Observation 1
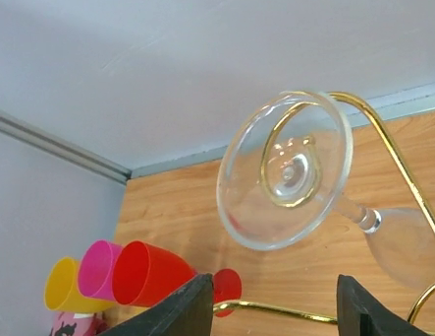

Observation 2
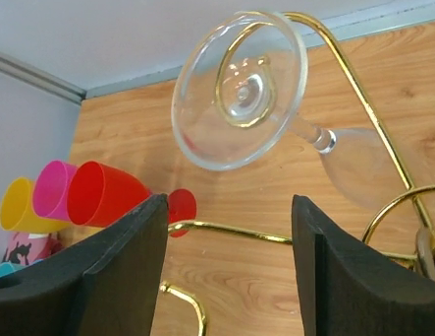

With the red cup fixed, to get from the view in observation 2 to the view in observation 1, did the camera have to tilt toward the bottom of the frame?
No.
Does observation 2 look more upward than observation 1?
No.
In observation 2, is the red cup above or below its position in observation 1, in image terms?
Above.
